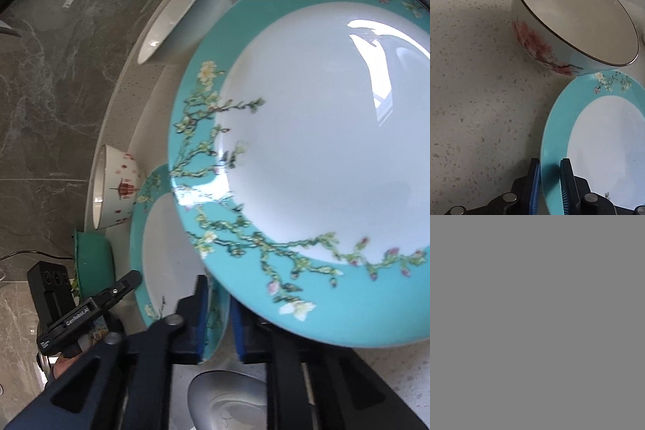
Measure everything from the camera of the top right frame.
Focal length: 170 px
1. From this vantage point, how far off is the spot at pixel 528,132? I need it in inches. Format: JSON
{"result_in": 5.0}
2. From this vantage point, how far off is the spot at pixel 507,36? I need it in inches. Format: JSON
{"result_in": 5.5}
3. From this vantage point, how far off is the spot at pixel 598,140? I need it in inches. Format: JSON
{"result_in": 5.6}
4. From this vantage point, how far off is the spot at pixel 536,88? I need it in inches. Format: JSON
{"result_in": 5.4}
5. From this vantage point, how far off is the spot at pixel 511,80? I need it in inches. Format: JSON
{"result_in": 5.2}
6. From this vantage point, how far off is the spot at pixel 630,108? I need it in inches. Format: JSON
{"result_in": 6.8}
